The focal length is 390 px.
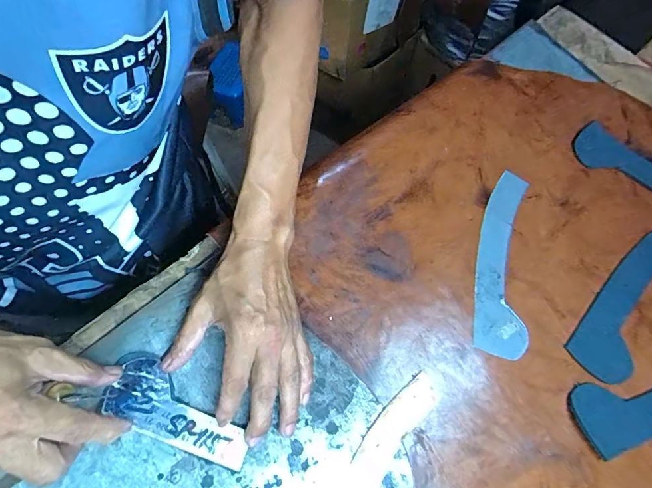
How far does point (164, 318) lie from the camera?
1.122ft

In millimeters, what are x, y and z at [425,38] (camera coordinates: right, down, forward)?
(339, -706, 1374)

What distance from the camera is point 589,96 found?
493 mm

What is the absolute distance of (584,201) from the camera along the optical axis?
44.8 cm

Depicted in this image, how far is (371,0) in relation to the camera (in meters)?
1.17

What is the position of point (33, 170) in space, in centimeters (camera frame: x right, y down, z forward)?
(-17.6, -4.4, 22.7)

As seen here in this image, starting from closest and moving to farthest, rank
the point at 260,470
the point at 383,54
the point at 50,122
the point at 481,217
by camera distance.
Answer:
the point at 50,122 → the point at 260,470 → the point at 481,217 → the point at 383,54

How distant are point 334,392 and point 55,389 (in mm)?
216

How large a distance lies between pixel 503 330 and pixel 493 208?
13.0 centimetres

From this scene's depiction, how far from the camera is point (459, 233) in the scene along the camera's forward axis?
1.363 feet

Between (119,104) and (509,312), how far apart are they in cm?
37.0

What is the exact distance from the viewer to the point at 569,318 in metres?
0.40

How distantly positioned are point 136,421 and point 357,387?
18.5cm

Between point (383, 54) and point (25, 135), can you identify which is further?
point (383, 54)

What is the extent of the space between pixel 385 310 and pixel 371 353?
4.2 cm

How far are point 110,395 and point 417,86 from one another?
1.41 m

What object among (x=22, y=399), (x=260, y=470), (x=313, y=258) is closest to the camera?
(x=22, y=399)

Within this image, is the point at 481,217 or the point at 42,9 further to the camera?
the point at 481,217

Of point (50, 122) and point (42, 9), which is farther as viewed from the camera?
point (50, 122)

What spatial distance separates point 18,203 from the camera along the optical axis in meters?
0.24

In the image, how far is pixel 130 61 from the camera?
7.69 inches

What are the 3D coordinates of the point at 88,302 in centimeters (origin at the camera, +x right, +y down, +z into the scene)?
(-32.6, 8.1, 52.3)

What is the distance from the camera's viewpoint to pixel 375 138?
434 millimetres
